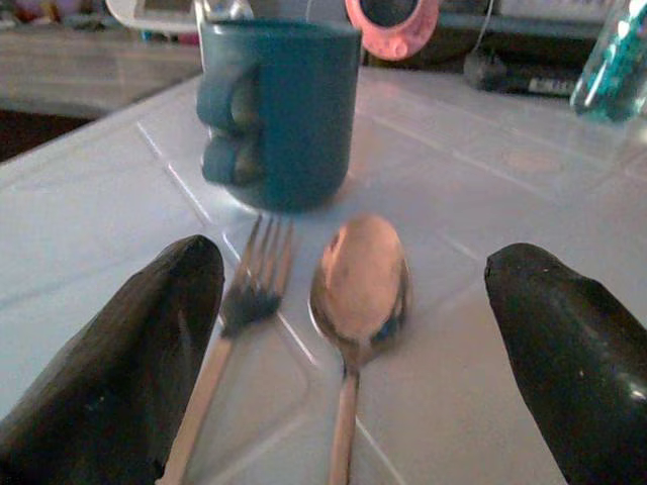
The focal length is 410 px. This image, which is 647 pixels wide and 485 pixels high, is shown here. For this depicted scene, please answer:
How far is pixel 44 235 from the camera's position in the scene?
7.73 inches

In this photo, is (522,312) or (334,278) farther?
(334,278)

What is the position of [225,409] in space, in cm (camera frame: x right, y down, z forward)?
(-3.0, 5.2, 12.4)

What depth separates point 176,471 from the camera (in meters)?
0.11

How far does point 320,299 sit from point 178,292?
0.09 meters

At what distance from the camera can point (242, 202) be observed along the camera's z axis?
21.7 centimetres

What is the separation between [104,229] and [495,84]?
0.46 metres

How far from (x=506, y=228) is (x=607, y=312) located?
0.552ft

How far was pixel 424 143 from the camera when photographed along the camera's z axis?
0.33 meters

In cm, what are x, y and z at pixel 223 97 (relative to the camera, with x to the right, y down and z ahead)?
(-4.1, -5.8, 16.8)

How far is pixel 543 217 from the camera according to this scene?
0.785ft

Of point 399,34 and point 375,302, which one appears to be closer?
point 375,302

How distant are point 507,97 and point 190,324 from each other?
0.51 metres

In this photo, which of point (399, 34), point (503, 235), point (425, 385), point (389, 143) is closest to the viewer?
point (425, 385)

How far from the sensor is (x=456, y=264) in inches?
7.54

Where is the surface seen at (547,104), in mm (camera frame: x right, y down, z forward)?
(257, -153, 469)

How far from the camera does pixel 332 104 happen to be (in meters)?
0.19

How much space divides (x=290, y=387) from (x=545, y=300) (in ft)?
0.28

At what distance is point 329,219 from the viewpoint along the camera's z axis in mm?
222

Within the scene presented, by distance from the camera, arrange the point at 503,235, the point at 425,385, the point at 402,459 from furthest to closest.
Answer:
1. the point at 503,235
2. the point at 425,385
3. the point at 402,459

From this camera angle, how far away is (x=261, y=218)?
0.715 feet

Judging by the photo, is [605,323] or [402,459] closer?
[605,323]

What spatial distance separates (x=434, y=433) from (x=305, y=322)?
5.8cm
